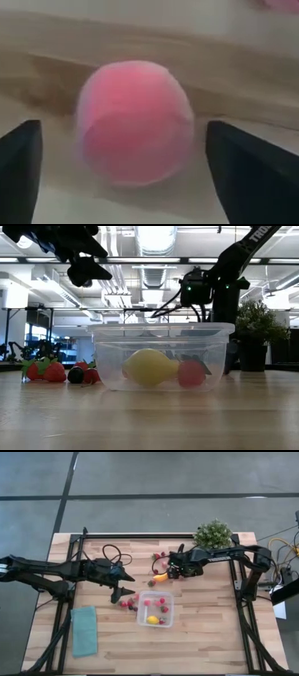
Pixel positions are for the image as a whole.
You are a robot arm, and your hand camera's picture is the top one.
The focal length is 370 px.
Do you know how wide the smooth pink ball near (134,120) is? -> The span of the smooth pink ball near (134,120) from edge to edge is 3.1 centimeters.
